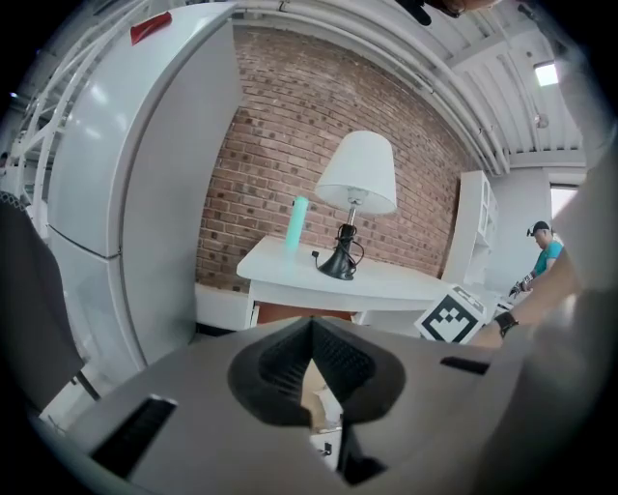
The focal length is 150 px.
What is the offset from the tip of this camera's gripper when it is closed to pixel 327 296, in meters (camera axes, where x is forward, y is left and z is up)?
(0.241, -0.037, -0.071)

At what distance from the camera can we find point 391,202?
286 millimetres

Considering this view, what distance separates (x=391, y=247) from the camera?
3.464 feet

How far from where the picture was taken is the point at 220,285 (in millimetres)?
807

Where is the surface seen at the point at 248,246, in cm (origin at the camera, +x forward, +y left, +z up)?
(81.0, 35.5, 0.3)

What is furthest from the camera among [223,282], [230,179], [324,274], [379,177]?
[223,282]

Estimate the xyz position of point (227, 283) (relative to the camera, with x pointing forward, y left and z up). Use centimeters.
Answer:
(81.5, 50.6, -22.9)

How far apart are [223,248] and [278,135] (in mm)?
738

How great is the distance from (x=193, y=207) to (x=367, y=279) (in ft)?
2.52

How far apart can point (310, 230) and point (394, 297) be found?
2.077ft

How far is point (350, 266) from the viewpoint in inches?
14.50

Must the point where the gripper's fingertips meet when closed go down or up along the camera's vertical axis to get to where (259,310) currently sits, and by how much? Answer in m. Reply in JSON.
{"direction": "down", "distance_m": 0.132}

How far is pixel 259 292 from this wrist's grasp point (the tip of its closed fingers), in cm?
25.1

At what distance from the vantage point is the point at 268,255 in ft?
1.30

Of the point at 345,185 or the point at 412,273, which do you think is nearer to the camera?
the point at 345,185

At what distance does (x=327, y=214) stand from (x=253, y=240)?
0.47 m

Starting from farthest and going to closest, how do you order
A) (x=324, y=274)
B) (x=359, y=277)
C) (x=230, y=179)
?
(x=230, y=179), (x=359, y=277), (x=324, y=274)

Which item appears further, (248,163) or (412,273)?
(412,273)

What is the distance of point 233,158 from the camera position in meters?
0.69

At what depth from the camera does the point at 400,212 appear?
102.1 centimetres

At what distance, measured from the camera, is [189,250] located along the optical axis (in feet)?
1.98

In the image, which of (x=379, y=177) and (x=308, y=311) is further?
(x=308, y=311)

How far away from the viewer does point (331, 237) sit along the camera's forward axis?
92.1 cm

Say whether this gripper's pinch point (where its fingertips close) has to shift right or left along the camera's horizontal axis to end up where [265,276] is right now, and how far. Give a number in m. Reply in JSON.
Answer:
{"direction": "left", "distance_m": 0.089}

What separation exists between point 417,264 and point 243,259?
1.45 metres

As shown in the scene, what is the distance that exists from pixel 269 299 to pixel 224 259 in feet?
2.02

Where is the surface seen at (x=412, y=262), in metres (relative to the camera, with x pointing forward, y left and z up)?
(1.155, -0.928, -0.143)
